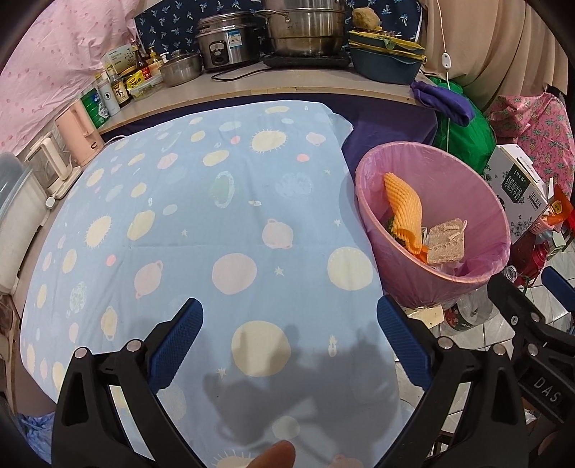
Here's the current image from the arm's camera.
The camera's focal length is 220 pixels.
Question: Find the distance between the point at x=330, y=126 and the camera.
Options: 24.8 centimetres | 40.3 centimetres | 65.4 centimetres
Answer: 40.3 centimetres

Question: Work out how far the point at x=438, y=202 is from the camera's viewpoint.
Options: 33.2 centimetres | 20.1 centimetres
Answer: 33.2 centimetres

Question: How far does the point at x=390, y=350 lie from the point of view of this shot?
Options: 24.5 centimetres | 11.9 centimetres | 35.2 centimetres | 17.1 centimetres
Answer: 17.1 centimetres

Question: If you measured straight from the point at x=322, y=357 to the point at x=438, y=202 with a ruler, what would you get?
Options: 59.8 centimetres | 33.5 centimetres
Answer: 33.5 centimetres

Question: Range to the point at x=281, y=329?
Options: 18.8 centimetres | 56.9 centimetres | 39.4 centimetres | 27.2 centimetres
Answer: 18.8 centimetres

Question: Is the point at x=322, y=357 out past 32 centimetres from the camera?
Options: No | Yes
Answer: No

